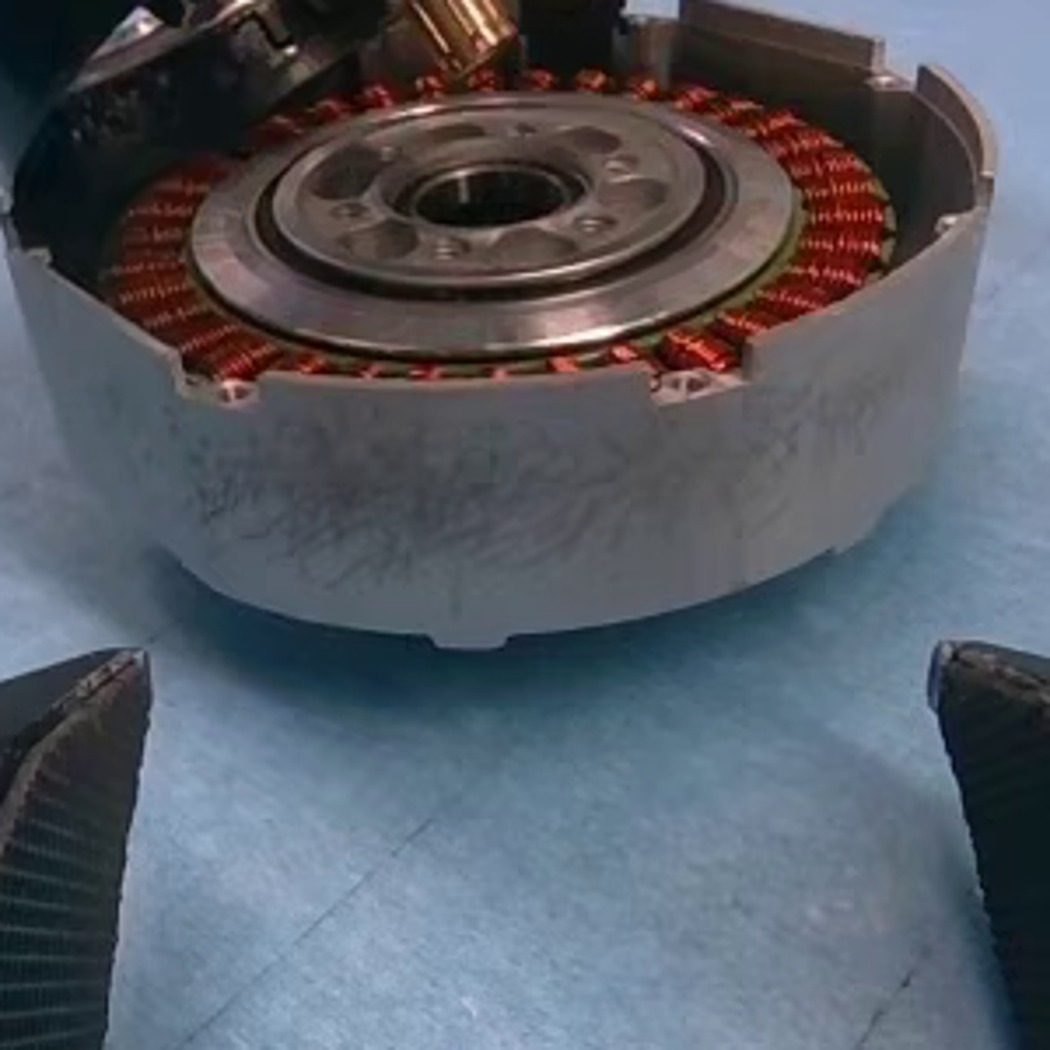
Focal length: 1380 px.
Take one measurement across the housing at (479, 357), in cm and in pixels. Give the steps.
Real size ≈ 8.2 cm
Endpoints: (81, 465), (983, 222)
Size in the image = √((983 − 81)² + (465 − 222)²) = 934 px
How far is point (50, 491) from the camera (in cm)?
16.0
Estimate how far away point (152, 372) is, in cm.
10.9
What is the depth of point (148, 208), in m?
0.15
